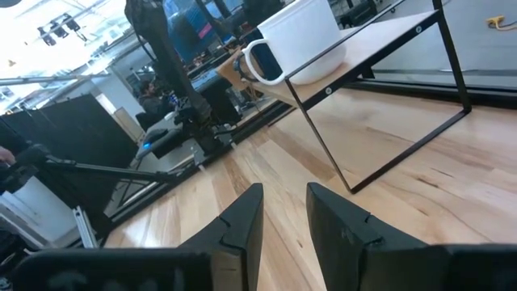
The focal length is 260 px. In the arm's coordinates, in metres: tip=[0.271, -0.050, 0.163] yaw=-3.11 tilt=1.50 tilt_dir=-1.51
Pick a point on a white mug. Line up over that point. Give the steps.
White mug: at (295, 36)
Going straight down, the gripper lands: below the picture
Offset right in the picture ≈ 0.050 m
Offset up in the picture ≈ 0.230 m
Picture right, in the arm's axes = (cos(yaw), sin(yaw)) = (cos(-3.11), sin(-3.11)) = (-1.000, -0.032)
Picture up, in the arm's axes = (-sin(yaw), cos(yaw)) = (0.032, -1.000)
Move = offset right × picture right + offset up × picture up = 0.050 × (-1.000, -0.032) + 0.230 × (0.032, -1.000) = (-0.043, -0.232) m
Target = tip + move = (0.271, -0.050) + (-0.043, -0.232) = (0.228, -0.282) m
Distance to move = √((-0.043)² + (-0.232)²) = 0.236 m
Lined up to begin with (within 0.02 m)? 0.236 ≥ 0.02, so no
